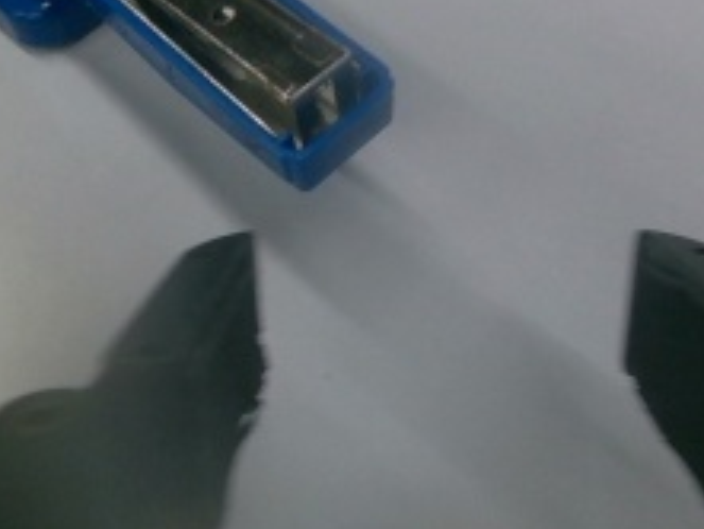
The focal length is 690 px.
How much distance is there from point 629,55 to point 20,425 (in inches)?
5.55

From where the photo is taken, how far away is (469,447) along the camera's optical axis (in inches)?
4.82

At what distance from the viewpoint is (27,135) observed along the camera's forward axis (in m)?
0.15

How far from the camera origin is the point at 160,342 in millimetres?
73

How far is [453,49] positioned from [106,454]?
122 mm

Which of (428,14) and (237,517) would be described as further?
(428,14)

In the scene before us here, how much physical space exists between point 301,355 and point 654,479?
2.60 inches

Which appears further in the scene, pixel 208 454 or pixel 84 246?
pixel 84 246

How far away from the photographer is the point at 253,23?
115 mm

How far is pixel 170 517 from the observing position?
73 millimetres

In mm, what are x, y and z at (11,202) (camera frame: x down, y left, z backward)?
(-13, 72, -148)

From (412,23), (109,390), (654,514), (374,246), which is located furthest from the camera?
(412,23)

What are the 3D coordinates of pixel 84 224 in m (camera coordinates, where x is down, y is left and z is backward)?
(-0.008, 0.055, -0.145)

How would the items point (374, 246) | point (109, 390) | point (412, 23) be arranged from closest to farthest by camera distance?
point (109, 390) → point (374, 246) → point (412, 23)

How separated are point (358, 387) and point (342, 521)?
23 mm

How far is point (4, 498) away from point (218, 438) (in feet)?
0.08

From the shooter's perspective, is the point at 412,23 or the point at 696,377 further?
the point at 412,23

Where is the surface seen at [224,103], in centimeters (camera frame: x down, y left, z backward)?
(-2.7, 2.1, -11.5)

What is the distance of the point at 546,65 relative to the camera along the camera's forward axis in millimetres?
152

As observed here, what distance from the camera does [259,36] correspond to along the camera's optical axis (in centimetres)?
11.3

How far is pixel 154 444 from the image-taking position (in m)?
0.07

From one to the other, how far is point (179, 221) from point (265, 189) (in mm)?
19

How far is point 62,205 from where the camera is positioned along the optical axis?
0.15m
